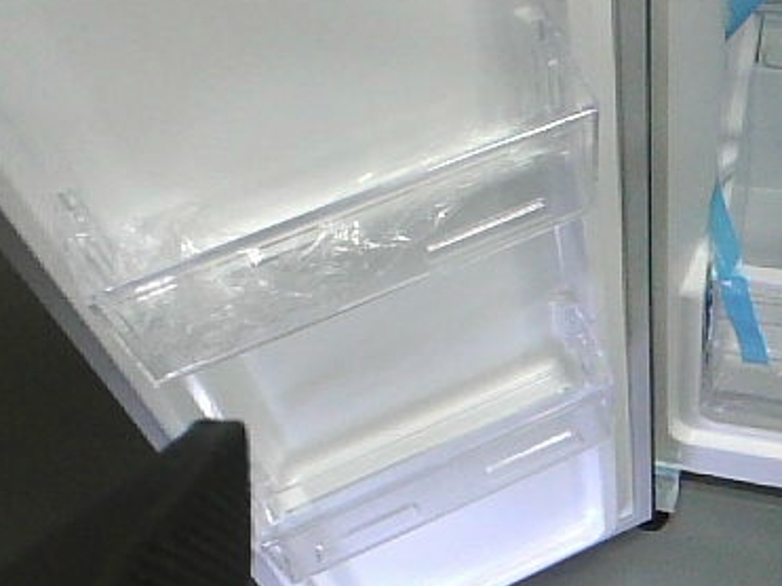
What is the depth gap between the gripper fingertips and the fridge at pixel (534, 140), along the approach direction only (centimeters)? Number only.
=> 43.7
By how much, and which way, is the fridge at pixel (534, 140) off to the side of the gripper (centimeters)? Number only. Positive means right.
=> +0.5
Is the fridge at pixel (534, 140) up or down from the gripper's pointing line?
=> down
